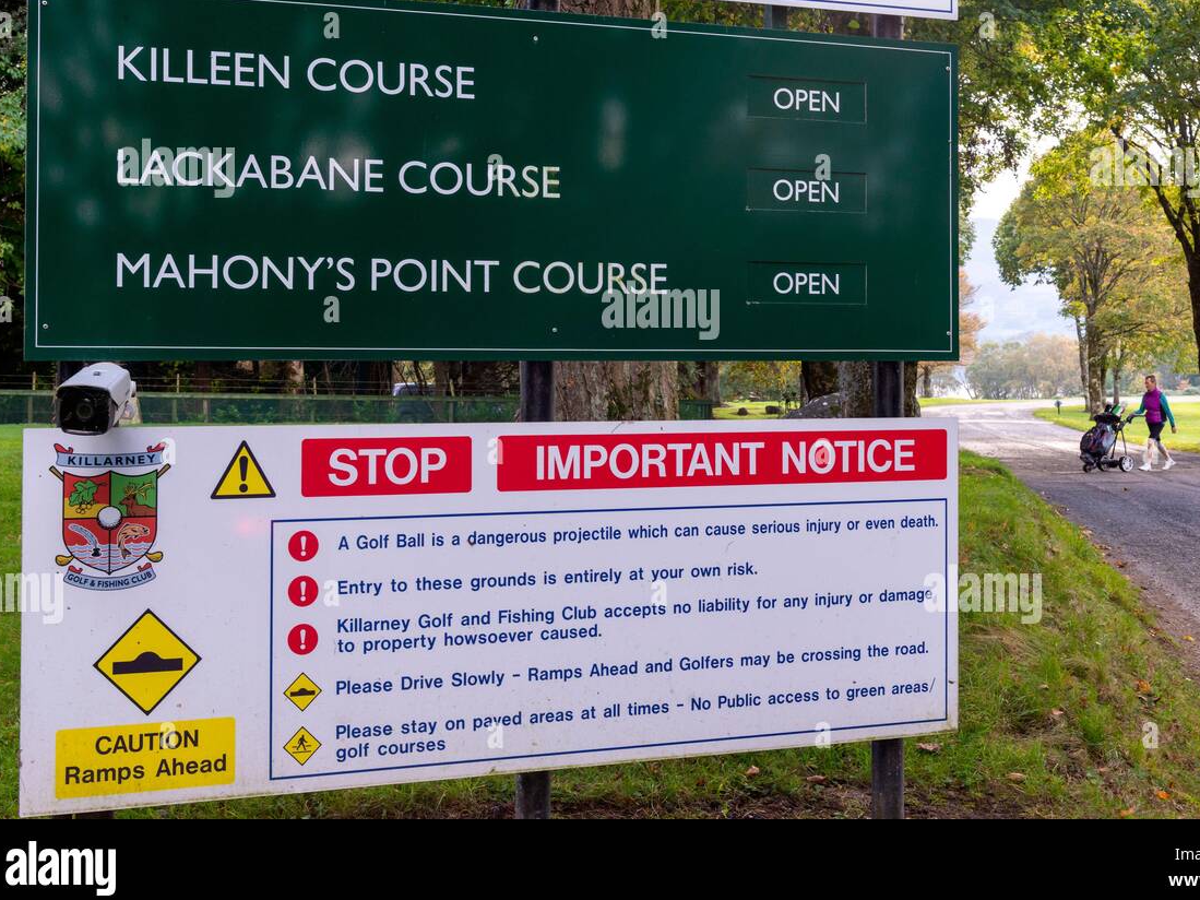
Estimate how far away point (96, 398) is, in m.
3.432
